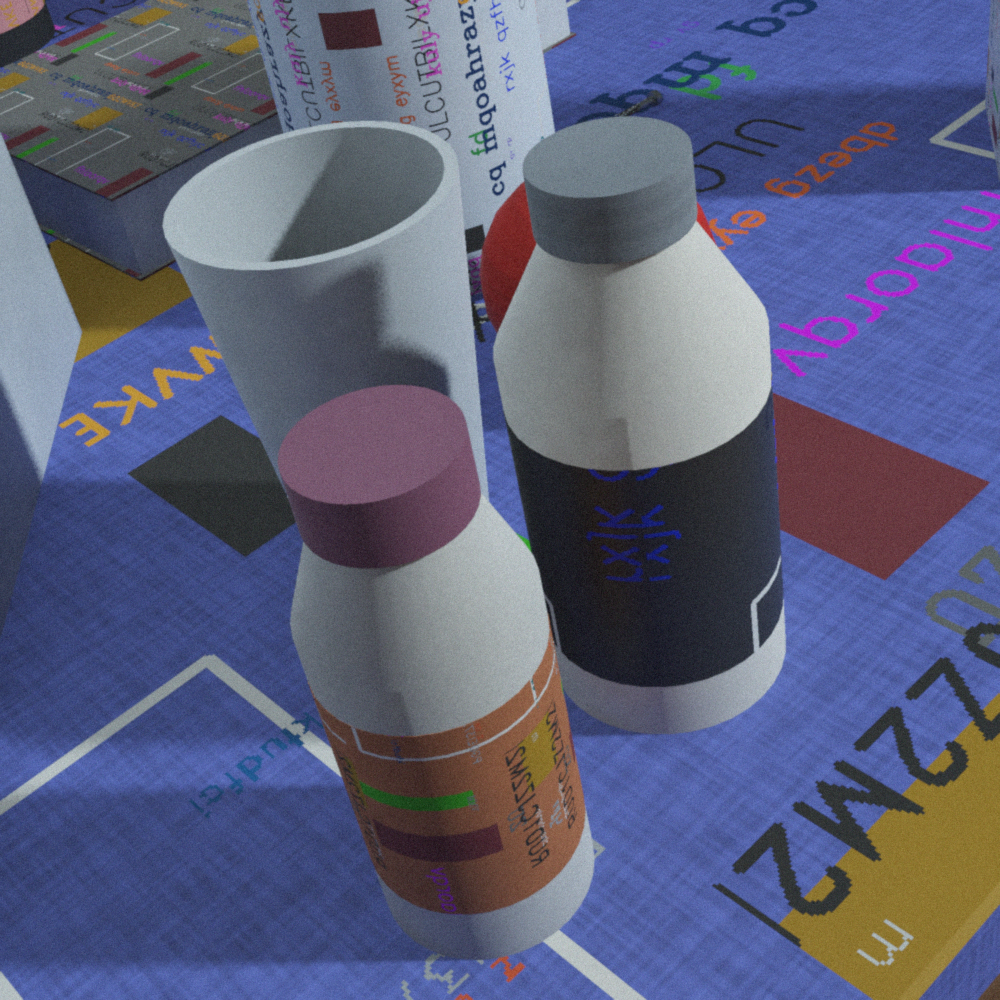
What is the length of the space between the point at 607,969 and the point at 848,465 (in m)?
0.155

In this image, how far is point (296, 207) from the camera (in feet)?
1.133

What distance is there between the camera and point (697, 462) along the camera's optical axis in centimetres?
26.8

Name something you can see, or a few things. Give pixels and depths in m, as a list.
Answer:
- bottle [435, 675]: 0.230 m
- bolt [650, 100]: 0.546 m

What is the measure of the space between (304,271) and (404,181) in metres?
0.058

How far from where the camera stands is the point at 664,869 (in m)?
0.287

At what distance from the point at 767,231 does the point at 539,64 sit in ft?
0.299

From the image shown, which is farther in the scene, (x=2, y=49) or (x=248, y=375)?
(x=2, y=49)

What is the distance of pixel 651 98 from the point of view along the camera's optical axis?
1.792ft

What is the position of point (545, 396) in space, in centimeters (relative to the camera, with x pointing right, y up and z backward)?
(0.8, 1.9, -26.5)

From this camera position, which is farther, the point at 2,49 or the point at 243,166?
the point at 2,49

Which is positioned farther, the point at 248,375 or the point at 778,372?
the point at 778,372

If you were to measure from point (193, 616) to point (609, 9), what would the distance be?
0.378 metres

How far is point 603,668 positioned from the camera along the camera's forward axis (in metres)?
0.306

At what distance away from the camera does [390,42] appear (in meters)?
0.401

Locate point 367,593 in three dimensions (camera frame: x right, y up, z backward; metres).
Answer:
(-0.021, -0.015, -0.226)

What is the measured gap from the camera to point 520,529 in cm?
37.3

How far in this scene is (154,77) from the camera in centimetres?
56.7
